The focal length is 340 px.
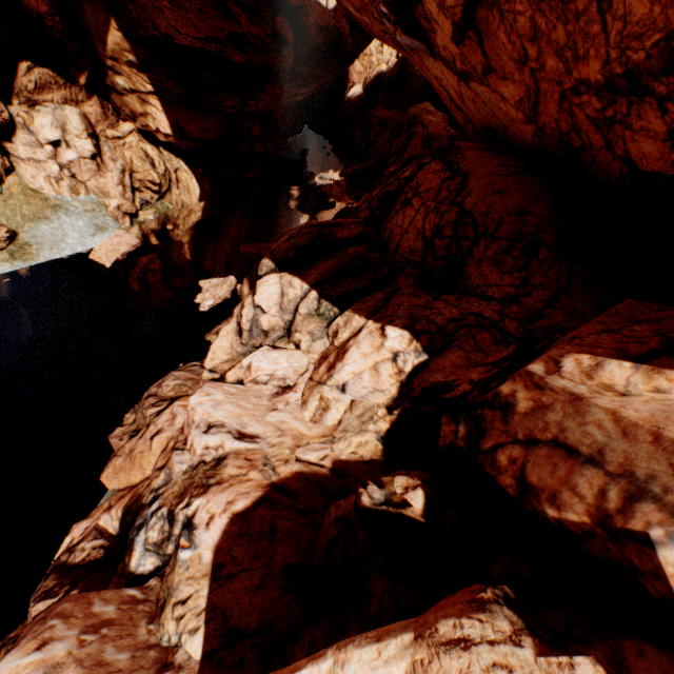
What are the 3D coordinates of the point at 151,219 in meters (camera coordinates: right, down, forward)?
(-13.10, -8.28, 23.75)

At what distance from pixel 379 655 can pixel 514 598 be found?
1634mm

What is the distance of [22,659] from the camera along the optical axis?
3842 mm

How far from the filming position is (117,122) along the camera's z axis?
22.7 meters

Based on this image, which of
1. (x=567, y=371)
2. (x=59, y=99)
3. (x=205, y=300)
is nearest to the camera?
(x=567, y=371)

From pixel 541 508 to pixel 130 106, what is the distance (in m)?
29.9

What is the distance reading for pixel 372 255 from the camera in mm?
9930

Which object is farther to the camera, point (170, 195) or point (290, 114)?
point (290, 114)

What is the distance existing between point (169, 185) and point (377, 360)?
2483 cm

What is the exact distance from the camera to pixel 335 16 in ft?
86.0

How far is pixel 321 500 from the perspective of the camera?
225 inches

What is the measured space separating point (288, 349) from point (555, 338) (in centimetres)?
669

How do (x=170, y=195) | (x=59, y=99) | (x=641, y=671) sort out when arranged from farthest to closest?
(x=170, y=195) → (x=59, y=99) → (x=641, y=671)

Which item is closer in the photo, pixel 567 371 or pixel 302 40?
pixel 567 371

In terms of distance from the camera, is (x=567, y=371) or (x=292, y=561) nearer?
(x=567, y=371)

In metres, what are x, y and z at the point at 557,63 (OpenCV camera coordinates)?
(4.13, -5.12, 6.31)

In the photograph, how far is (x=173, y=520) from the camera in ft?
17.6

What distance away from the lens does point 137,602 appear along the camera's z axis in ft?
15.8

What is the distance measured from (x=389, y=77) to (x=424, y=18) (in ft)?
142

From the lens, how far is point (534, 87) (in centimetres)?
734

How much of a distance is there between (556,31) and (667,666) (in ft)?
27.9

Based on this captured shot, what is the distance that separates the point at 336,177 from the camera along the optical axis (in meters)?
38.7

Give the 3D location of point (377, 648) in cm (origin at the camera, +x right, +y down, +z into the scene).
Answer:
(28, 212, 230)
